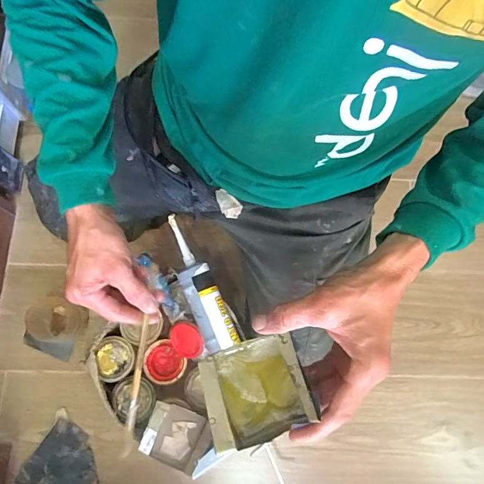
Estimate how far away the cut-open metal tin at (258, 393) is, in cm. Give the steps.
Edges: (207, 414), (304, 376)
Actual size ≈ 8.4 cm
Size in the image = √((304 - 207)² + (414 - 376)²) = 104 px
Focal length ≈ 380 px
Depth = focal length · actual size / size in the image = 380 · 8.4 / 104 = 30.7 cm
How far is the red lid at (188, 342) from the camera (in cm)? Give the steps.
Edges: (186, 320), (186, 358)
Actual size ≈ 6.2 cm
Size in the image = 358 - 320 = 38 px
Depth = focal length · actual size / size in the image = 380 · 6.2 / 38 = 62.0 cm
